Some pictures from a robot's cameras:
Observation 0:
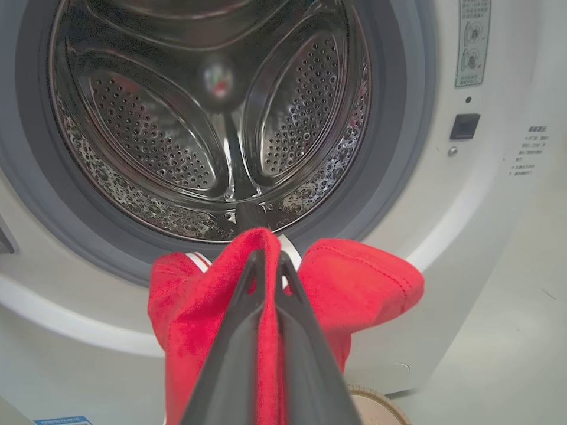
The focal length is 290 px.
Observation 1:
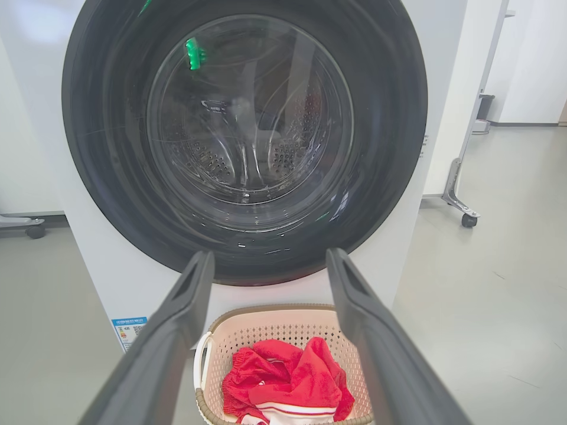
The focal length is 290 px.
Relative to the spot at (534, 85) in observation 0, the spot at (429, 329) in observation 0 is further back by 5.9 inches.
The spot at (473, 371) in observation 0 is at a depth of 19.9 inches.
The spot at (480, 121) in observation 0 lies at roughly 8.9 inches from the camera.
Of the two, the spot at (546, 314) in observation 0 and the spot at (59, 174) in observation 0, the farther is the spot at (546, 314) in observation 0.
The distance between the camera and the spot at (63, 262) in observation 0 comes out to 8.8 inches.
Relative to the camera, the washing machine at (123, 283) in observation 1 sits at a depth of 17.8 inches.
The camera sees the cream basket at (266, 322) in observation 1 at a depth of 20.3 inches.
